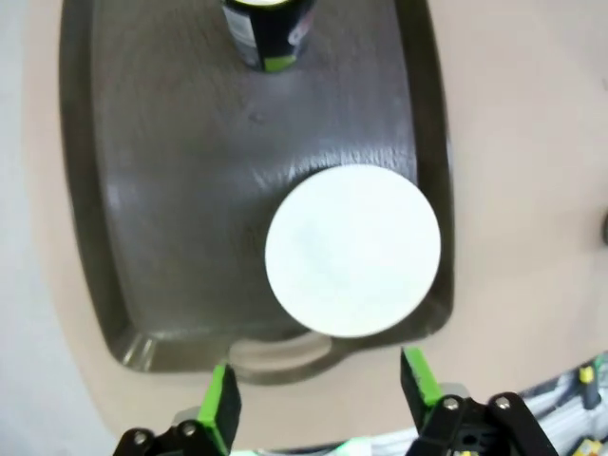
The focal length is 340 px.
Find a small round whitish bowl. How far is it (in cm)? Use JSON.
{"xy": [351, 252], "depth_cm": 21.3}
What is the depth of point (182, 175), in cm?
24.2
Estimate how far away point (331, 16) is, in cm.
22.7
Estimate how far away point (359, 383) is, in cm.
29.5
